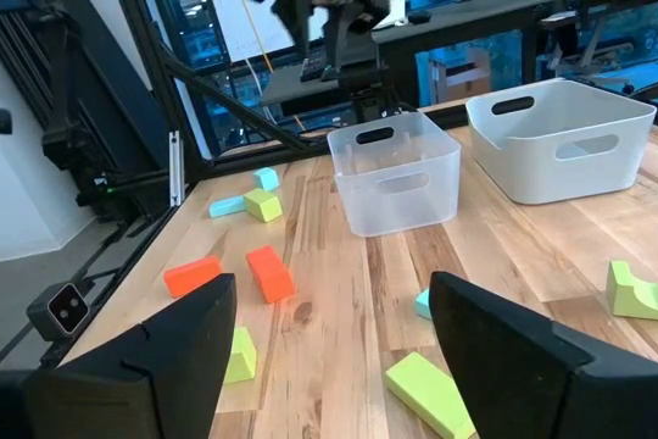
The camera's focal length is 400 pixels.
With a depth crop keeping only points closer than some threshold, which of the red-orange block seen at (269, 270) or the lime green bar seen at (420, 384) could be kept while the other is removed? the lime green bar
Drawing a vertical line through the lime green bar seen at (420, 384), how many of the small green block seen at (241, 365) and the lime green bar seen at (420, 384) lie strictly to its right in the picture: one or none? none
Suppose the picture is mirrored left-to-right. Is the lime green bar seen at (420, 384) then to the left or right of the red-orange block seen at (269, 270)? left
If this were one lens of a stereo pair, which would show the larger disparity between left and right images: the lime green bar seen at (420, 384) or the red-orange block seen at (269, 270)? the lime green bar
Ranking the objects by how close they appear to the image's bottom edge, closest first, does the red-orange block seen at (269, 270) rank above the small green block seen at (241, 365)? no
Should a hand pushing the small green block seen at (241, 365) toward the gripper rest on its right side, camera's view? no
